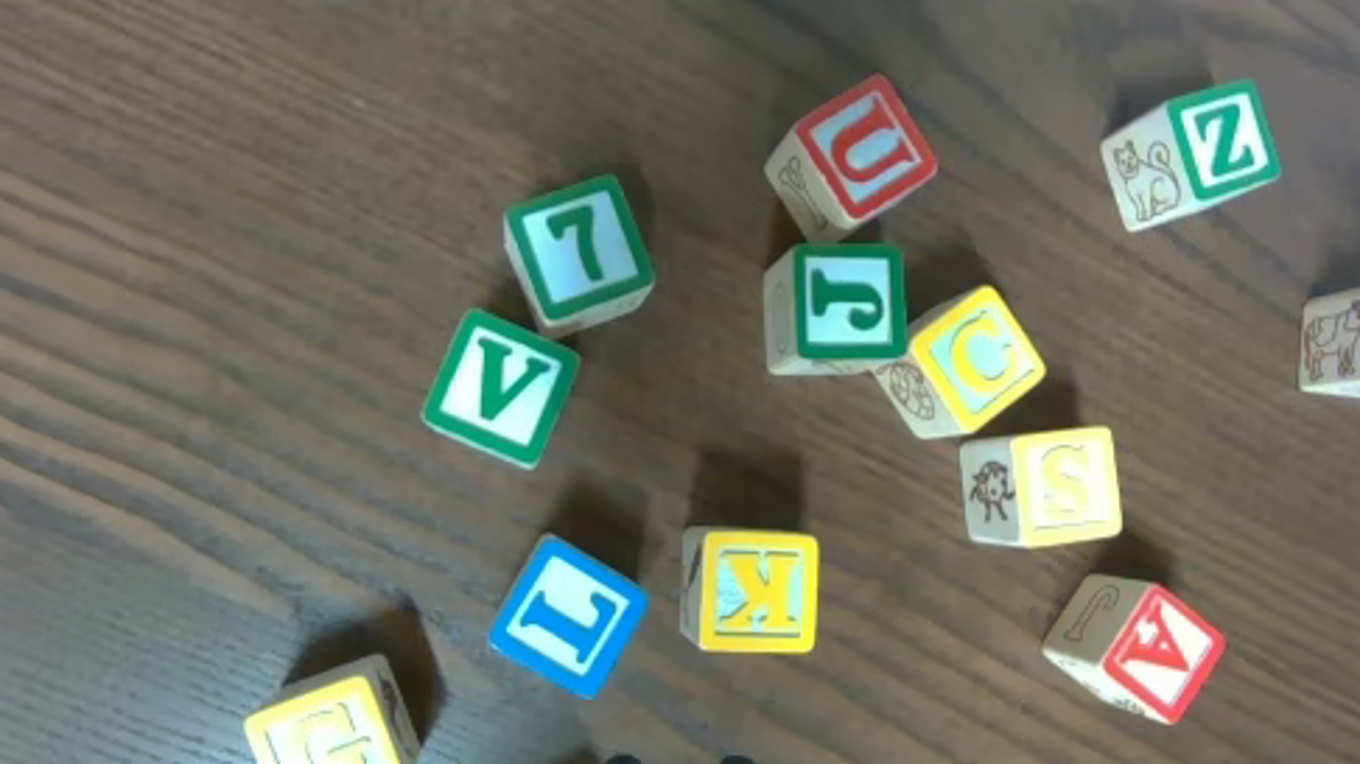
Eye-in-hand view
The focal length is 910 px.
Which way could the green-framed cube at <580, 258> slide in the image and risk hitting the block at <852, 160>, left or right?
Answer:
Right
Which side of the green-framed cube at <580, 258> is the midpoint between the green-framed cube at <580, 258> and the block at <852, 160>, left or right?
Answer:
Right
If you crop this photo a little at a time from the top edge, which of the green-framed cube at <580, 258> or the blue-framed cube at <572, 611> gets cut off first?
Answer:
The green-framed cube
